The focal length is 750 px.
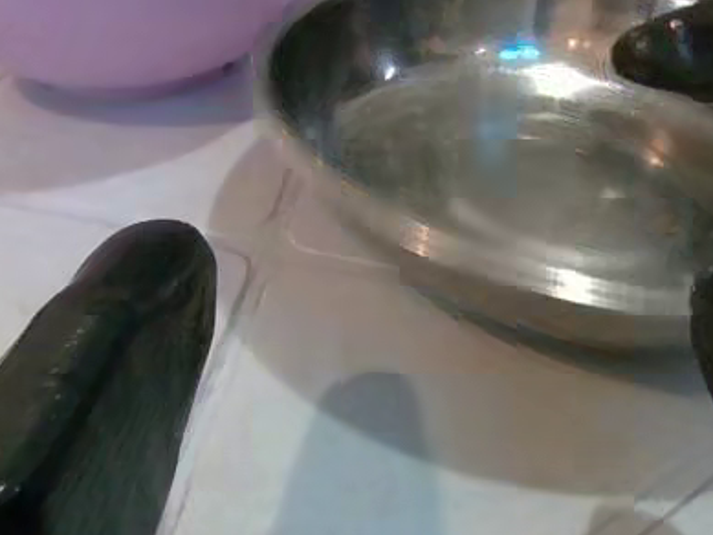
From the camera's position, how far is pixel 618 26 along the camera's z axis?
22.0 centimetres

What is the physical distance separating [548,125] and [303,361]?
0.351 feet

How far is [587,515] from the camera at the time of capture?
0.389 ft

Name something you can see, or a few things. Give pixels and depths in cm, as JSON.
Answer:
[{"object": "plate", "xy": [547, 173], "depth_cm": 19.3}]

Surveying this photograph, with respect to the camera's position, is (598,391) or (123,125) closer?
(598,391)

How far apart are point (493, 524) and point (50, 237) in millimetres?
122

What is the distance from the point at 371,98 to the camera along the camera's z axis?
21.1 centimetres

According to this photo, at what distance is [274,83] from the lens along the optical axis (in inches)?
6.40

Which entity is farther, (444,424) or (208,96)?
(208,96)

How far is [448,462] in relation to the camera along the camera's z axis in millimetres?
127

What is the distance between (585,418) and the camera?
0.13 metres

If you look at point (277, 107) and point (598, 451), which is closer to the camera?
point (598, 451)

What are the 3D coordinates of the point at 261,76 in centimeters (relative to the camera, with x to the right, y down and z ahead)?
(-2.0, -4.1, 15.9)

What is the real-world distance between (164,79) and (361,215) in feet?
0.37

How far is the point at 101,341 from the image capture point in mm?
71

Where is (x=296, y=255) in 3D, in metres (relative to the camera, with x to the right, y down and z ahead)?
(-0.014, -0.003, 0.172)

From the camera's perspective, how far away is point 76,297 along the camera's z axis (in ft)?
0.26

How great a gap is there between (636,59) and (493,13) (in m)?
0.05
